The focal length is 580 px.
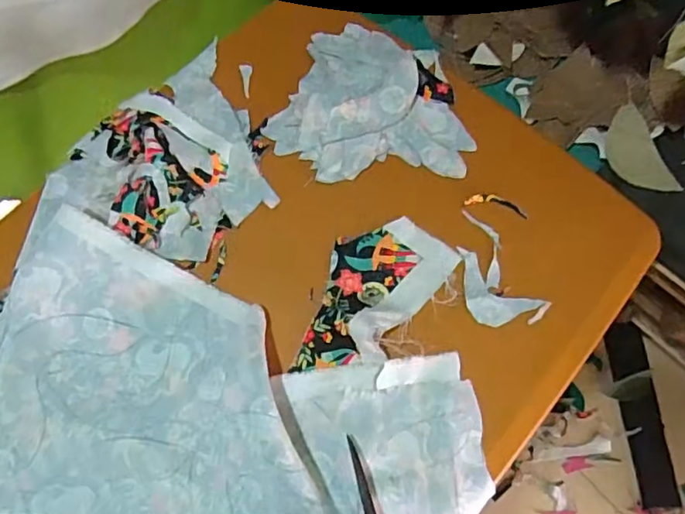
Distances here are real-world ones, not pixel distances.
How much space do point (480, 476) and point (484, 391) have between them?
2.66 inches

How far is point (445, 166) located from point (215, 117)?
0.767 feet

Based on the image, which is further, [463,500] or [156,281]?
[156,281]

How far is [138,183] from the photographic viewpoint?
0.56 m

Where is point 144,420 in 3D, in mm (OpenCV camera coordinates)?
(-162, 134, 476)

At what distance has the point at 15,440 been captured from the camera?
47.9 cm

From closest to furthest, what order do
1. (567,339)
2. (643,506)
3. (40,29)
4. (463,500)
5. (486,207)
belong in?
1. (463,500)
2. (567,339)
3. (486,207)
4. (40,29)
5. (643,506)

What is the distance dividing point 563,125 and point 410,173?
24.0 centimetres

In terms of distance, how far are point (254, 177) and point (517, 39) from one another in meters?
0.39

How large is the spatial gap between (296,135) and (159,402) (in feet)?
0.92

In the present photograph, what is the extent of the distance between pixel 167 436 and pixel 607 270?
1.289 ft

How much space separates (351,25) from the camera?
2.047 feet

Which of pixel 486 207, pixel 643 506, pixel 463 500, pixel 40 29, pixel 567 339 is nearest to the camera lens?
pixel 463 500

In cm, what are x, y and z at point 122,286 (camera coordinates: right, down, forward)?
(-19.3, 2.5, 51.2)

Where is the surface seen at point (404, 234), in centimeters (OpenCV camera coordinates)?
(5.6, -2.0, 53.2)

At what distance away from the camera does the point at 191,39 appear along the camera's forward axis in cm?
84.9

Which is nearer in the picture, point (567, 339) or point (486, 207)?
point (567, 339)

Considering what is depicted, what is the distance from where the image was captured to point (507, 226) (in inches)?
20.78

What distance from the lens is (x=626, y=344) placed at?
3.887ft

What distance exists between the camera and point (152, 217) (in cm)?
54.9

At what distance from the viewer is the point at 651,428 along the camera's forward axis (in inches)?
44.93

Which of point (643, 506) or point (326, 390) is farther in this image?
point (643, 506)

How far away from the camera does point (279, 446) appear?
17.01 inches
